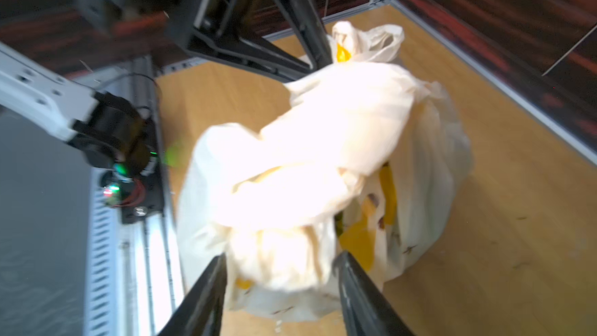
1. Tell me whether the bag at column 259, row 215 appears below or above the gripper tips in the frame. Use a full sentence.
In the frame, the bag at column 259, row 215 is above the gripper tips.
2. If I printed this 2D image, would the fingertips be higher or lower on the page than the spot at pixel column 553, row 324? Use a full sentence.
In the 2D image, the fingertips appear higher than the spot at pixel column 553, row 324.
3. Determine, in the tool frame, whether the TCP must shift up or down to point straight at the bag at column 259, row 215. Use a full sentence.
In the gripper's own frame, the vertical direction toward the bag at column 259, row 215 is up.
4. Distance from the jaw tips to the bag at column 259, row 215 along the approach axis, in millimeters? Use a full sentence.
The forward distance from the fingertips along the approach axis to the bag at column 259, row 215 is 6 millimeters.
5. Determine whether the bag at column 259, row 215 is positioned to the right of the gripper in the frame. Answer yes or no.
No
